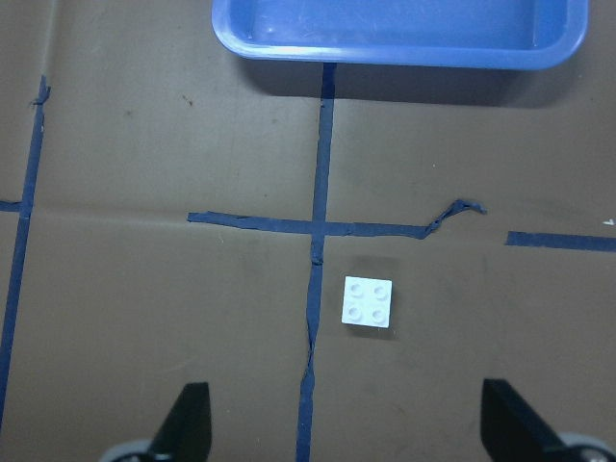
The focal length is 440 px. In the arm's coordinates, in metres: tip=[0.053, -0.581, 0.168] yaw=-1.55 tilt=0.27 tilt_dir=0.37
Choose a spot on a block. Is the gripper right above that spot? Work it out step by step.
Block: at (367, 300)
Spot straight below the gripper: (350, 348)
Gap right in the image ≈ 0.014 m
Gap up in the image ≈ 0.034 m
Image right, in the arm's axes = (cos(yaw), sin(yaw)) = (cos(-1.55), sin(-1.55)) = (0.021, -1.000)
Image up, in the arm's axes = (-sin(yaw), cos(yaw)) = (1.000, 0.021)
Move = gap right * image right + gap up * image up = 0.014 * (0.021, -1.000) + 0.034 * (1.000, 0.021) = (0.034, -0.013) m
Target = tip + move = (0.053, -0.581) + (0.034, -0.013) = (0.087, -0.594) m
Distance to move = sqrt(0.034^2 + (-0.013)^2) = 0.036 m
Lined up (within 0.02 m)? 0.036 >= 0.02, so no
